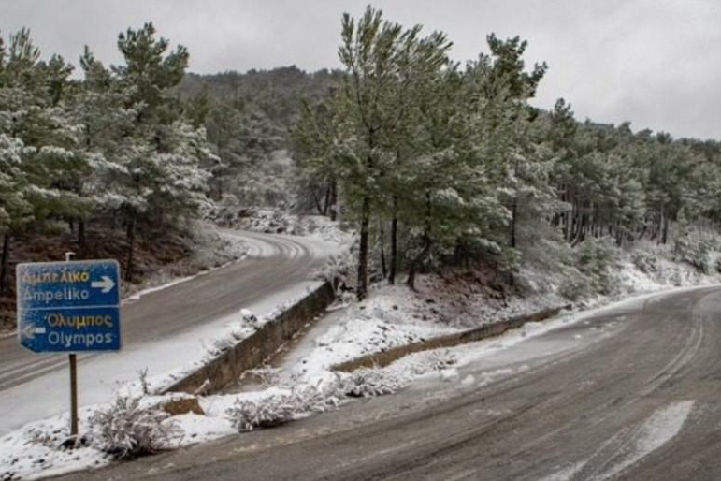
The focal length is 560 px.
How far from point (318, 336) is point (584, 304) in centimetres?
1695

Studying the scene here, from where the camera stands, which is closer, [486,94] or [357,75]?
[357,75]

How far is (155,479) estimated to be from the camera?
17.1ft

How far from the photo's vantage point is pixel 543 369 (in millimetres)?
9709

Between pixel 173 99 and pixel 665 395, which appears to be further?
pixel 173 99

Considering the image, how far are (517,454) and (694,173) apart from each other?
77124 millimetres

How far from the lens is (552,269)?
28.9 metres

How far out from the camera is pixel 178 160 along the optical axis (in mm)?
28810

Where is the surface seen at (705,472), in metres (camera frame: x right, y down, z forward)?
(2.94, 1.97, 4.36)

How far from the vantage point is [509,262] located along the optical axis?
82.0 feet

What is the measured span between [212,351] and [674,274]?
5573 cm

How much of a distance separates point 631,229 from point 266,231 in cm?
4285

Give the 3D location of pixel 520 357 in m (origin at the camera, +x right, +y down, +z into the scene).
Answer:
(3.36, 2.46, 11.22)

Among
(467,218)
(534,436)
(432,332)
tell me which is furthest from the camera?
(467,218)

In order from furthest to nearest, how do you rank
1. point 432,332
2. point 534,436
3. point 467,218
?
point 467,218, point 432,332, point 534,436

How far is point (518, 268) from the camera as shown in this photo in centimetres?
2622

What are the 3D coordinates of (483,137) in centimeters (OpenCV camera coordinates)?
(489, -405, 2175)

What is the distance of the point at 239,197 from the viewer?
6667cm

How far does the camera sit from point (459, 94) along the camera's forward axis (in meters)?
22.2

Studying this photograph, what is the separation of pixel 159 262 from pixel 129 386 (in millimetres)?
21885

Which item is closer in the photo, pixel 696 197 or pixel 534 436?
pixel 534 436

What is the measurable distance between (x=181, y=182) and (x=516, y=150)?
15748 millimetres

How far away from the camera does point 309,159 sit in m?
21.0
